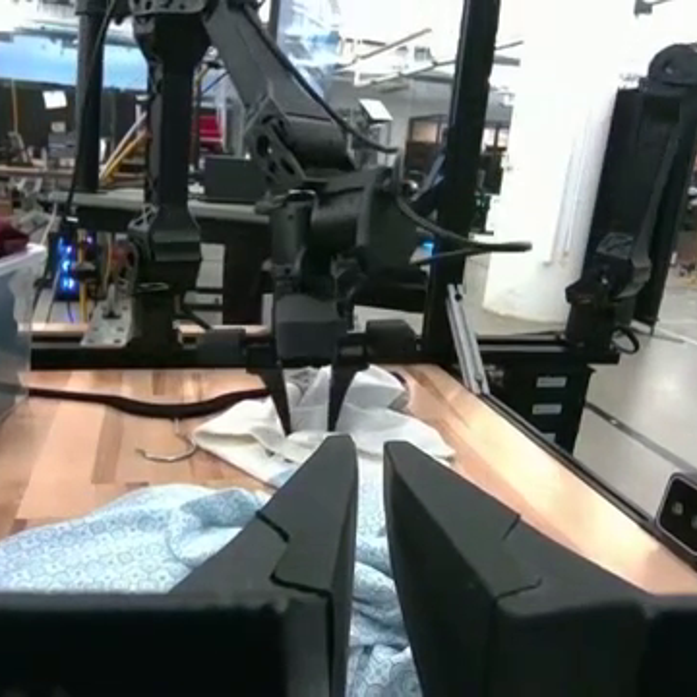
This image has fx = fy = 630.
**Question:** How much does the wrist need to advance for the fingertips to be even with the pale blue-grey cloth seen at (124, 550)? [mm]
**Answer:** 166 mm

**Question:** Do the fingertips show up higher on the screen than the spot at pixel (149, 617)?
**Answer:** yes

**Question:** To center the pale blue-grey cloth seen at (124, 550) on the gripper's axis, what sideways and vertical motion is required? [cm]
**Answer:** 10.6 cm left, then 14.6 cm down

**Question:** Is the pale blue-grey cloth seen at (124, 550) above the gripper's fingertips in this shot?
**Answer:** no

